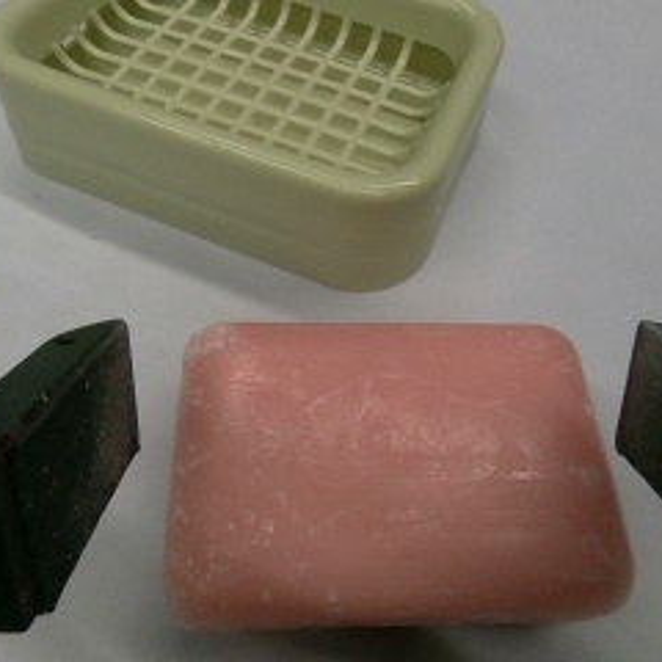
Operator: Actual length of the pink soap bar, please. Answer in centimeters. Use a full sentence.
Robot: Judging from the image, the pink soap bar is about 7.3 centimetres long.
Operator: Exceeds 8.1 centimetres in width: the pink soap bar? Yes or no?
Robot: no
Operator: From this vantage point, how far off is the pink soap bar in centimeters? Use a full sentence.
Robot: The z-distance from the camera to the pink soap bar is 9.7 centimetres.
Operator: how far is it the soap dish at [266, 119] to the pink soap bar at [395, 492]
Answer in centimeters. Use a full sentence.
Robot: The direct distance between the soap dish at [266, 119] and the pink soap bar at [395, 492] works out to 10.9 centimetres.
